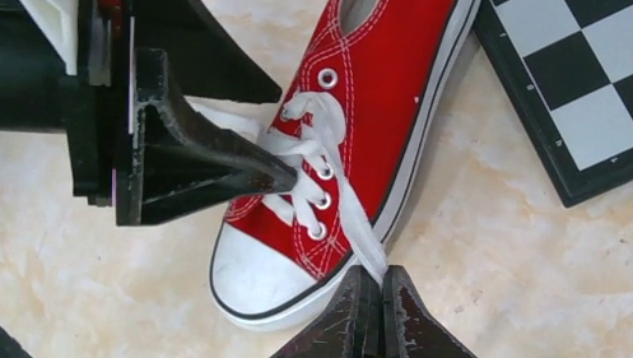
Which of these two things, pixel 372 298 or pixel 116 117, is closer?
pixel 372 298

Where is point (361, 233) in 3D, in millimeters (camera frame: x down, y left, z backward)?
(15, -12, -145)

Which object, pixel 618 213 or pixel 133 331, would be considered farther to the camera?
pixel 133 331

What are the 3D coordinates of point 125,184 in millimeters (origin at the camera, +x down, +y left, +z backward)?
(2, 76, -234)

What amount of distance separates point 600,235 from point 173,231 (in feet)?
0.862

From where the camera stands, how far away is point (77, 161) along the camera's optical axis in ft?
0.789

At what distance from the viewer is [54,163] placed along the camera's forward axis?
422 mm

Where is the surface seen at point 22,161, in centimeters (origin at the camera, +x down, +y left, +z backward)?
(-1.2, 21.1, -43.3)

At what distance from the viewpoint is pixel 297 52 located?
1.224 feet

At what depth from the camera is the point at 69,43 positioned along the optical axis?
18.8 centimetres

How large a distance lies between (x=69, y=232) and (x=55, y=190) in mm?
34

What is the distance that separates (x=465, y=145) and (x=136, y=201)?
18.2 cm

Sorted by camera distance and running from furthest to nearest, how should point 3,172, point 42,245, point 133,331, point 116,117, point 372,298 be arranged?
1. point 3,172
2. point 42,245
3. point 133,331
4. point 116,117
5. point 372,298

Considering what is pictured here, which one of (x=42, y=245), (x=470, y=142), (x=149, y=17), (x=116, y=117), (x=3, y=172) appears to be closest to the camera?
(x=116, y=117)

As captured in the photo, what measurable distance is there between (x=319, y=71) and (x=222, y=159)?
0.233 feet

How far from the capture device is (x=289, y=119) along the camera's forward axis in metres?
0.295

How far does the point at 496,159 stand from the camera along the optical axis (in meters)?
0.309

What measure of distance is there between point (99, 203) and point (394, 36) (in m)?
0.160

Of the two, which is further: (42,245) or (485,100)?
(42,245)

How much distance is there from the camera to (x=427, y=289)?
30.6 centimetres

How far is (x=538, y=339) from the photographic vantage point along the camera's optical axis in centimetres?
27.8

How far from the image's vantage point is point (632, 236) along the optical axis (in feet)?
0.896

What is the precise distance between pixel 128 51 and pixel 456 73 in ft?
0.629
